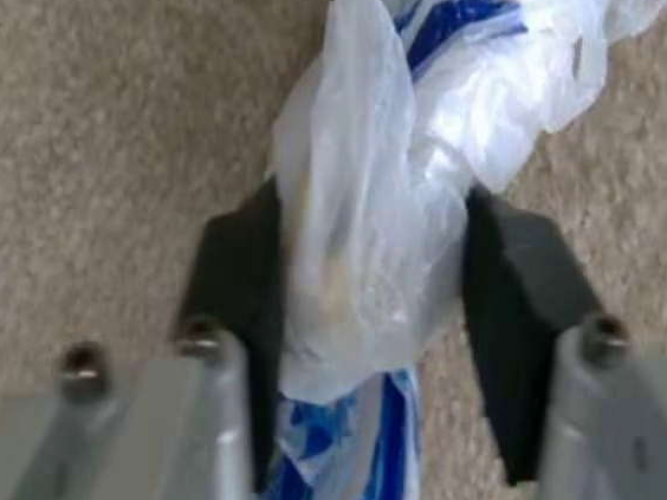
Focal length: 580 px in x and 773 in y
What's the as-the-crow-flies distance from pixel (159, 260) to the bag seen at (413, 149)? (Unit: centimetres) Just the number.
7.3

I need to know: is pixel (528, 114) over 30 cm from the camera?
Nope.

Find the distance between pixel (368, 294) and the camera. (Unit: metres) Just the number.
0.108

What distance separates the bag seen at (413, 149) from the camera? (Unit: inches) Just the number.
4.3

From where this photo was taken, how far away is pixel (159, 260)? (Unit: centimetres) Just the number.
14.6

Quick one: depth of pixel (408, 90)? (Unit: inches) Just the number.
4.3

